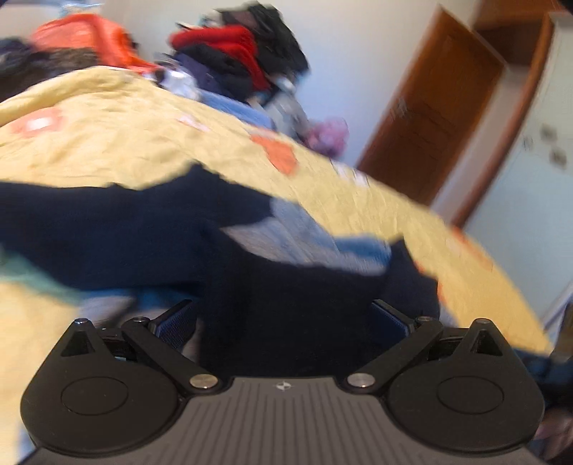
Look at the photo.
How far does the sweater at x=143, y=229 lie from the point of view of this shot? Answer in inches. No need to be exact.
~7 inches
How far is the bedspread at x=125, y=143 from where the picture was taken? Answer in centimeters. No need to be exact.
~27 centimeters
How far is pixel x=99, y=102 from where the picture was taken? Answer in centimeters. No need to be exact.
~32 centimeters
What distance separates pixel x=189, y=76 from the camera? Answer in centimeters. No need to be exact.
~60 centimeters
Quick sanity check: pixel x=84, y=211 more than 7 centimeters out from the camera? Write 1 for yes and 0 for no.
1
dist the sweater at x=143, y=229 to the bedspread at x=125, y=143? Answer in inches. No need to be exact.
~7 inches
